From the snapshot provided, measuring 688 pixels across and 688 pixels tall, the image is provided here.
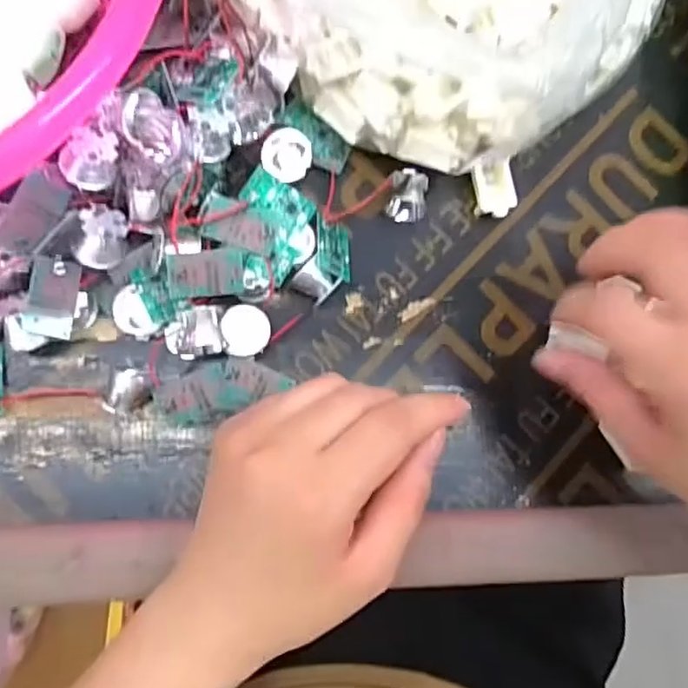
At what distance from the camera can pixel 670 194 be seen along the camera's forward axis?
13.43 inches

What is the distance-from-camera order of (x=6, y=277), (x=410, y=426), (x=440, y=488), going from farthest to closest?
(x=440, y=488)
(x=6, y=277)
(x=410, y=426)

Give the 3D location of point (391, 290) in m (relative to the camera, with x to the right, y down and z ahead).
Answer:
(0.023, -0.026, 0.312)

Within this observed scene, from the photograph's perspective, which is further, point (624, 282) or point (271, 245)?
point (271, 245)

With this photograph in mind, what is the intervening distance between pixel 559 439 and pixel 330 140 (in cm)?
18.7

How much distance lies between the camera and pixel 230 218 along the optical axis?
0.921 feet

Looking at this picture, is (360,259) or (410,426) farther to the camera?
(360,259)

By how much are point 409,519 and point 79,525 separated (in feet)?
0.480

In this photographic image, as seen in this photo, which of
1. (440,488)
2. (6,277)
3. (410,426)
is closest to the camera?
(410,426)

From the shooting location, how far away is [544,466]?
0.308 m

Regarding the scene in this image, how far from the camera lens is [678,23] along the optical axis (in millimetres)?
357

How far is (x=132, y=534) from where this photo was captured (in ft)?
0.895

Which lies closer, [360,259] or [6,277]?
[6,277]

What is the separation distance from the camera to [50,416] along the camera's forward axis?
280 millimetres

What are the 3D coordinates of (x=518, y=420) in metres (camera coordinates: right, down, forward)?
(0.086, 0.038, 0.312)

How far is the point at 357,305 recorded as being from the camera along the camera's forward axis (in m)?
0.308

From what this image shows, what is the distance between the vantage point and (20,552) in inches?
10.35

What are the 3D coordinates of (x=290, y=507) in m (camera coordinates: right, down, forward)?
(-0.017, 0.052, 0.202)

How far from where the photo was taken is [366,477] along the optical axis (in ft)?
0.690

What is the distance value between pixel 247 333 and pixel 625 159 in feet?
0.734

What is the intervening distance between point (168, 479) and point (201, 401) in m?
0.038

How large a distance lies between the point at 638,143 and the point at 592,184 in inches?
1.51

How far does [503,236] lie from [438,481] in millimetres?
128
